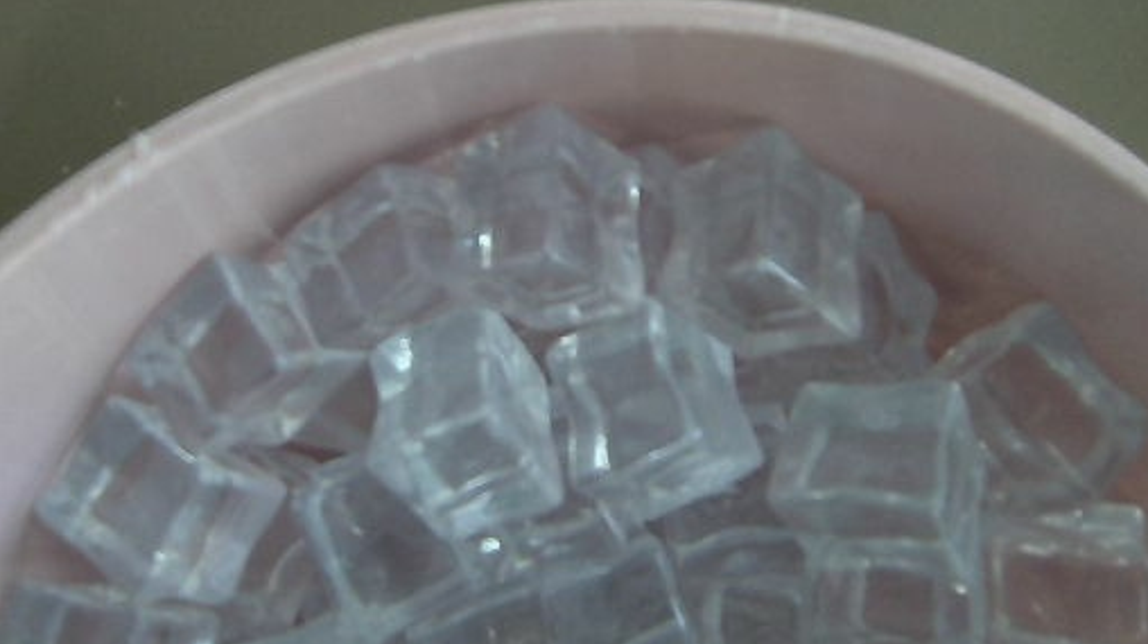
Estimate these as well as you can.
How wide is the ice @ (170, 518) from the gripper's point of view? 2.9 cm.
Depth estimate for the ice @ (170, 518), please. 14.9 cm.
